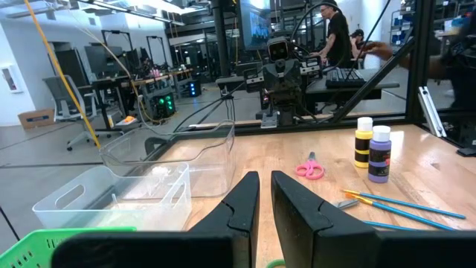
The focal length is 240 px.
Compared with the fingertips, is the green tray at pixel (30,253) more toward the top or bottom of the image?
The green tray at pixel (30,253) is nearer the bottom of the image than the fingertips.
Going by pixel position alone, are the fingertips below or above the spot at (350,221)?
The fingertips appear above the spot at (350,221) in the camera image.
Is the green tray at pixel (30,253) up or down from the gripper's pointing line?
It's down.
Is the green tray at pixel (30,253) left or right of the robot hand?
I'd say left.
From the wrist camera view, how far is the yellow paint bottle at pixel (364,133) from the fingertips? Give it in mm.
That's about 416 mm.
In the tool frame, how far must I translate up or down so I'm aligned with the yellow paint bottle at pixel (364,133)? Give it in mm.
Move 96 mm down.
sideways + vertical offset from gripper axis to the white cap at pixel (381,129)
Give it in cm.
You'd move 22.8 cm to the right and 7.3 cm down.
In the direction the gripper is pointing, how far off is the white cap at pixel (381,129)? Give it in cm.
29.0 cm in the pointing direction.
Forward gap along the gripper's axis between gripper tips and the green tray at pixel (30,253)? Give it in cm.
13.9 cm or so.
